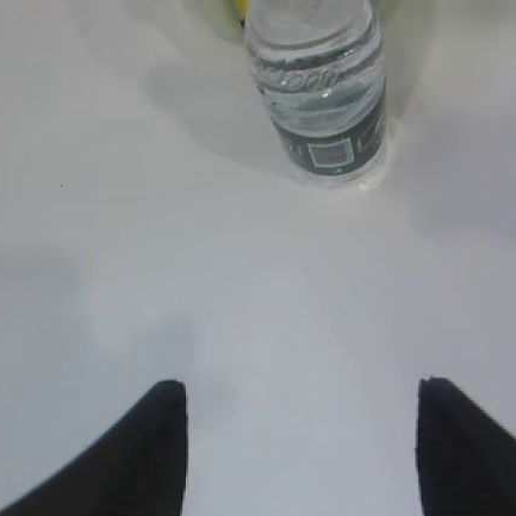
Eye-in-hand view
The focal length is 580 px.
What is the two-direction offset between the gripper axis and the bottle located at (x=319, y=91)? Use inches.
Right by 0.4 inches, up by 2.1 inches
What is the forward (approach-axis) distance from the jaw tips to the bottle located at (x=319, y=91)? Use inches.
Approx. 5.9 inches
